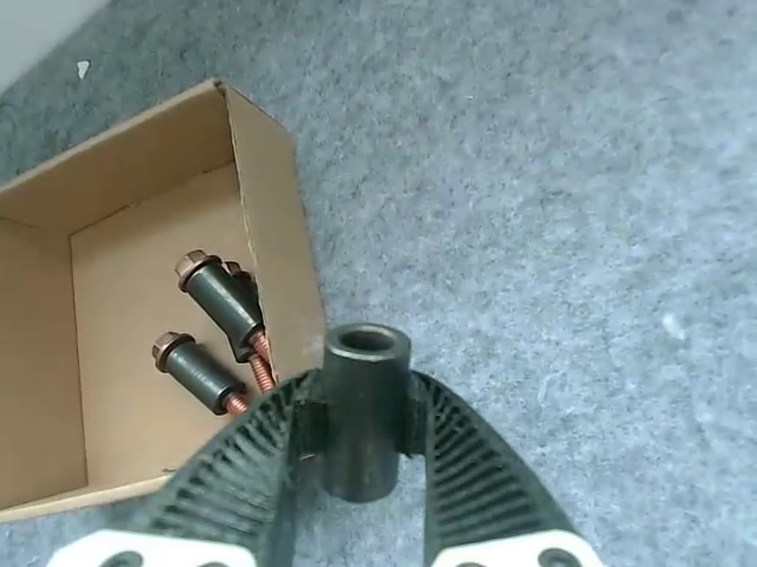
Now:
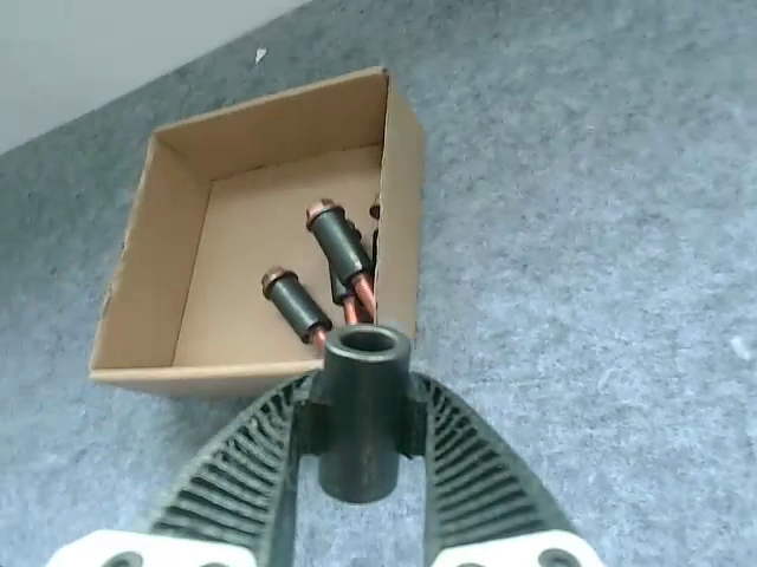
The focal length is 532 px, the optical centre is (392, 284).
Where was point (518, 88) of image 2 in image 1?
[380, 62]
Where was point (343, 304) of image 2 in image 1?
[250, 362]
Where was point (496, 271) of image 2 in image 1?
[404, 286]
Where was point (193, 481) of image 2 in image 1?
on the gripper
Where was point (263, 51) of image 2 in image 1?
[84, 63]
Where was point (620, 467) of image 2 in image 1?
[578, 480]
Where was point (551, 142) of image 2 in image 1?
[430, 123]
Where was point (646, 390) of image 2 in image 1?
[587, 392]
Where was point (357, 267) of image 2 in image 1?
[251, 324]
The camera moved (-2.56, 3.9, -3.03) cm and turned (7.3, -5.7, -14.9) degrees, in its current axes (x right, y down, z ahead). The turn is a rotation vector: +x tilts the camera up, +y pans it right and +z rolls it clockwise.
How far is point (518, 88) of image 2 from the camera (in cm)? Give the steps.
In image 1: (380, 62)
Lens distortion: small
Without the rotation = (380, 62) rotated by (-7.3, 5.7, 14.9) degrees = (479, 147)
Shift in y = 147 - 88 = 59 px
Pixels from centre = 147 - 284 = -137 px
Depth = (focal length * move down - pixels from centre * move ahead) / shift = (532 * 3.9 - (-137) * (-3.03)) / 59 = (2074.8 - 415.11) / 59 = 1659.69 / 59 = 28.1 cm
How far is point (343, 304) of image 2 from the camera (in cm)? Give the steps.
In image 1: (250, 362)
Lens distortion: small
Without the rotation = (250, 362) rotated by (-7.3, 5.7, 14.9) degrees = (278, 397)
Shift in y = 397 - 304 = 93 px
Pixels from centre = 397 - 284 = 113 px
Depth = (focal length * move down - pixels from centre * move ahead) / shift = (532 * 3.9 - 113 * (-3.03)) / 93 = (2074.8 - (-342.39)) / 93 = 2417.19 / 93 = 26.0 cm
